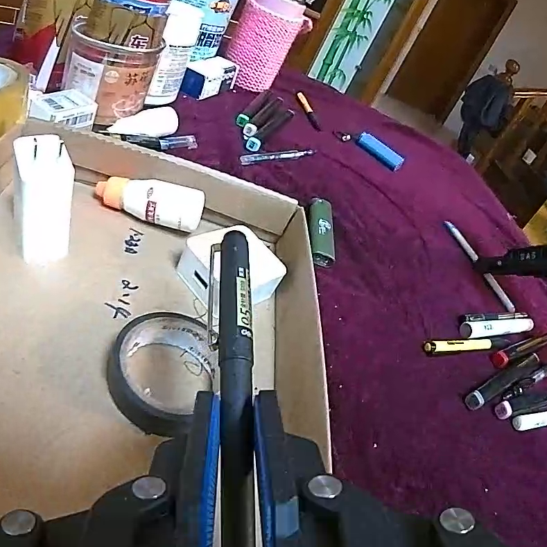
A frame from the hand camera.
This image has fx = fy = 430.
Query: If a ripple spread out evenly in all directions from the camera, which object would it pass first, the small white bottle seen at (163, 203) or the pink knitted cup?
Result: the small white bottle
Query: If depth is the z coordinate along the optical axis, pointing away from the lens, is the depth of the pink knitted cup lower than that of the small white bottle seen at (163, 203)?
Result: no
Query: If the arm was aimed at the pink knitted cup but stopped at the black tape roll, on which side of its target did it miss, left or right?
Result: left
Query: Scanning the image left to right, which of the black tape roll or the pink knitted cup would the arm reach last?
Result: the pink knitted cup
